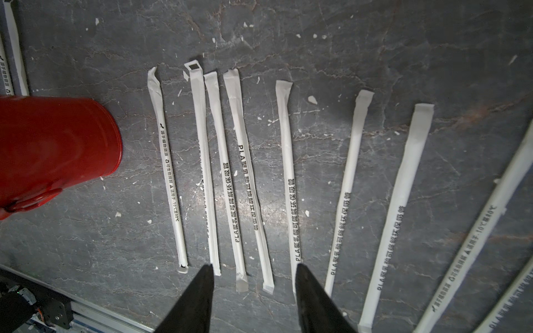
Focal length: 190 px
Query: vertical gripper-frame offset to the red can at (60, 135)? Use centimetres.
Result: up: 3.5
Query: how much further forward from the gripper tips to the red can at (60, 135)
Use centimetres. Leave out the unit.
Result: 10.1
Query: how much do we shift the wrist sideways to center the fingers on the red can at (60, 135)
Use centimetres.
Result: left: 18.2
